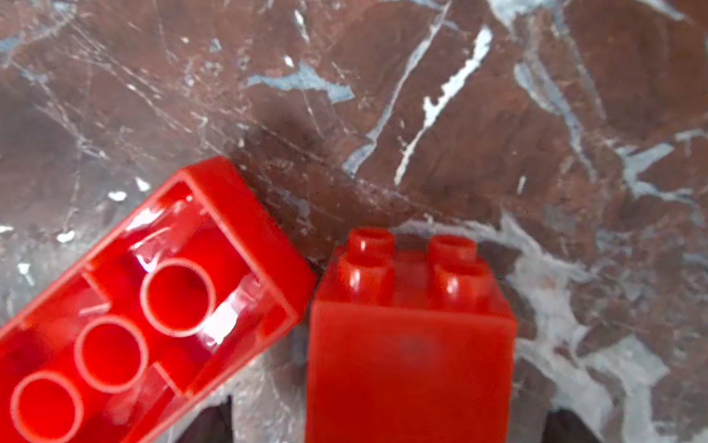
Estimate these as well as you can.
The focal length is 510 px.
I'd like the distance from the camera to point (184, 201). I need it in millimetres. Just the number. 96
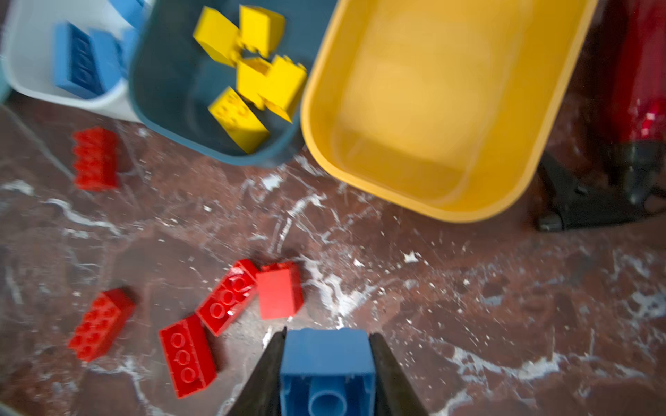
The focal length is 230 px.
I'd like the distance from the camera to point (445, 265). I need it in millimetres. Just the number. 216
